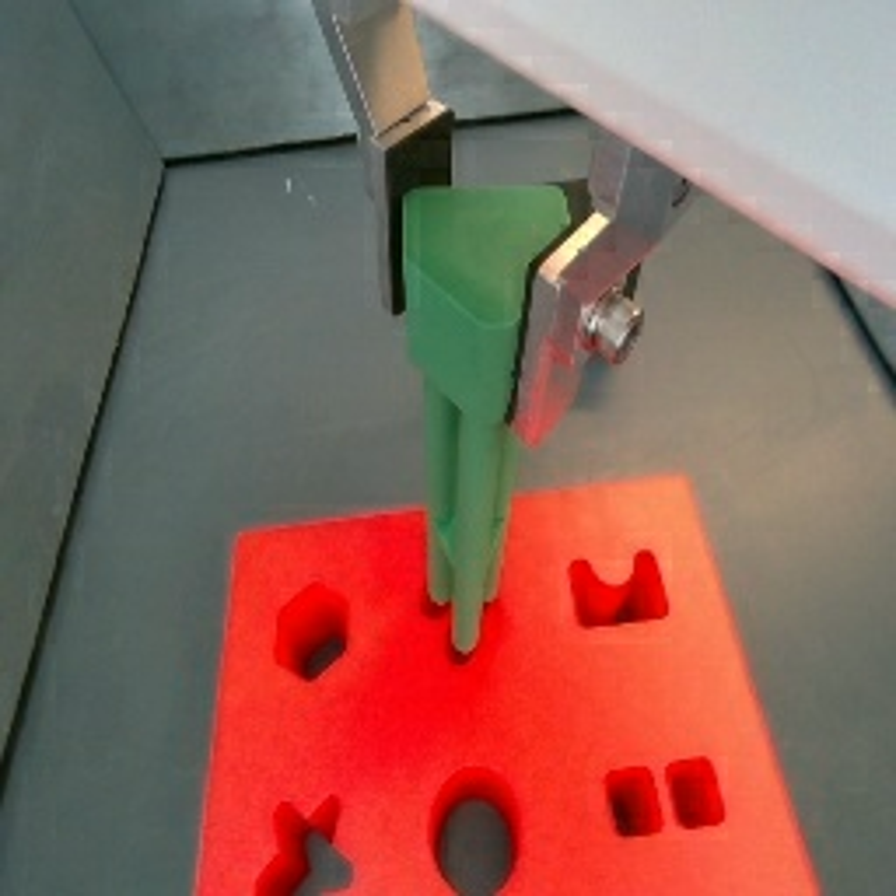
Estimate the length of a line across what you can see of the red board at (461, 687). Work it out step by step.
Physical size ≈ 22.6 cm
Opposite edges: (222, 687), (750, 687)
Apparent size = 750 - 222 = 528 px
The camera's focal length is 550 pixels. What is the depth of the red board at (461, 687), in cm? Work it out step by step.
Distance = focal length × physical size / apparent size = 550 × 22.6 / 528 = 23.5 cm
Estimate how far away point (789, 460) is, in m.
0.335
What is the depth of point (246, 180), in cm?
49.6
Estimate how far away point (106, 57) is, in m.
0.463
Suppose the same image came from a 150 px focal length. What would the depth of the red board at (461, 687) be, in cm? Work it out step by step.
Distance = focal length × physical size / apparent size = 150 × 22.6 / 528 = 6.4 cm
